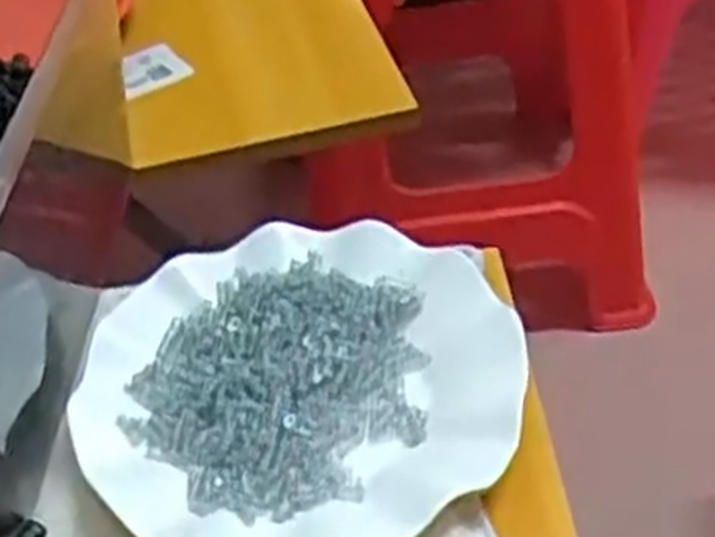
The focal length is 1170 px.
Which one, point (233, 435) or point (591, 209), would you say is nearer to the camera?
point (233, 435)

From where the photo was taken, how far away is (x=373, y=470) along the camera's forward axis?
0.46m

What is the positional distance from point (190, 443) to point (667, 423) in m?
0.81

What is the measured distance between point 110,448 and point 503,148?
1.06m

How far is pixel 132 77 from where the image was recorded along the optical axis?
724mm

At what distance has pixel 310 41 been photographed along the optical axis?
2.336 ft

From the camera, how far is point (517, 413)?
0.46 m

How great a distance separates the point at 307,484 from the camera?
459mm

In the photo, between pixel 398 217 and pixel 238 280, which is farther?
pixel 398 217

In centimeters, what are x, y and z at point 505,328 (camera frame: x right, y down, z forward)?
(6.2, 2.5, 49.1)

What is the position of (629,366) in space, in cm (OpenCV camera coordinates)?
(27.9, 10.1, 120.2)

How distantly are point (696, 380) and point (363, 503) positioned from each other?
83.8 cm

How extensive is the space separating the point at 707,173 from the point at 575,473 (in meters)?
0.50

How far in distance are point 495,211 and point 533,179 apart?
0.155 ft

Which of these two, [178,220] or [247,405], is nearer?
[247,405]

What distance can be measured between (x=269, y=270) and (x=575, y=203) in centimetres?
64.7

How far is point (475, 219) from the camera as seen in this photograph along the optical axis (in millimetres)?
1126

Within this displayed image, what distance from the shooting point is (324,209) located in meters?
1.13

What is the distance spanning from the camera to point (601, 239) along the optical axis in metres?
1.18

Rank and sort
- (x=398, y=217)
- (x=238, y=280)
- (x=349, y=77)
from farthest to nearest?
(x=398, y=217) > (x=349, y=77) > (x=238, y=280)

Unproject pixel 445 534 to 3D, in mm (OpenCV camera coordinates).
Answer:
(33, 98, 435)

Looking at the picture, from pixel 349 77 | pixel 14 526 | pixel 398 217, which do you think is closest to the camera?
pixel 14 526

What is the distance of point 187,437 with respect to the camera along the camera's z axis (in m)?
0.48
